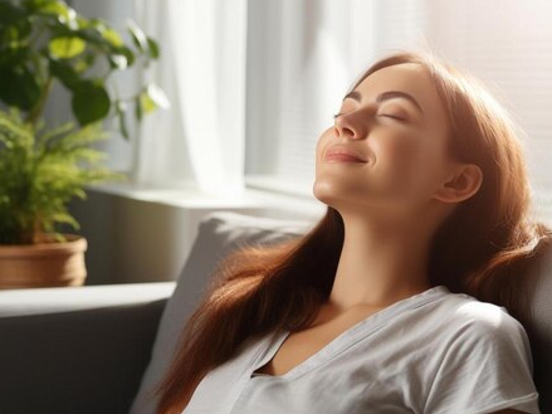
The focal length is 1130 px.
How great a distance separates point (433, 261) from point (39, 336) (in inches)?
34.3

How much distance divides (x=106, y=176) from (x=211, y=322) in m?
1.86

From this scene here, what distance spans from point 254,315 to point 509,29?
986 mm

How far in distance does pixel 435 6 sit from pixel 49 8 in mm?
1374

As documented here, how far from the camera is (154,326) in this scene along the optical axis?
7.27 feet

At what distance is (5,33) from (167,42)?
0.67 metres

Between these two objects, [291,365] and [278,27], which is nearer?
[291,365]

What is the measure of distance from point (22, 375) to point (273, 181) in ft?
4.51

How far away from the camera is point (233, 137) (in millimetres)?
3394

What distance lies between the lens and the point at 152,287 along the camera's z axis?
92.4 inches

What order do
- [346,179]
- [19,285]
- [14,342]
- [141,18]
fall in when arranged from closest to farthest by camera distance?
[346,179]
[14,342]
[19,285]
[141,18]

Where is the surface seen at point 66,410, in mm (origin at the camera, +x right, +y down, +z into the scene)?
(-383, 371, 2072)

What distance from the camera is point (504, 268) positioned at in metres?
1.42

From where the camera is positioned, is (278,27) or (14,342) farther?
(278,27)

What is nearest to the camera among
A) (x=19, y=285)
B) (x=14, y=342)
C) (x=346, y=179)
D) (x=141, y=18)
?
(x=346, y=179)

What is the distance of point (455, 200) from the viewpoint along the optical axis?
1459 millimetres

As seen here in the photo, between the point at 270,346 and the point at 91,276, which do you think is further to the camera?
the point at 91,276

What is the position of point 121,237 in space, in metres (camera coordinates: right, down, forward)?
(-0.52, 0.10, 3.85)

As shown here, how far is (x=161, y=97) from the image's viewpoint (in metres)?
3.62

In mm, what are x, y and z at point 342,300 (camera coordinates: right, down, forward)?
(91, 126, 1540)

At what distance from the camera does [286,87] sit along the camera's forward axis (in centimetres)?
314

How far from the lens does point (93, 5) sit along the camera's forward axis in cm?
424

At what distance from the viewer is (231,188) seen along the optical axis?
3.41m
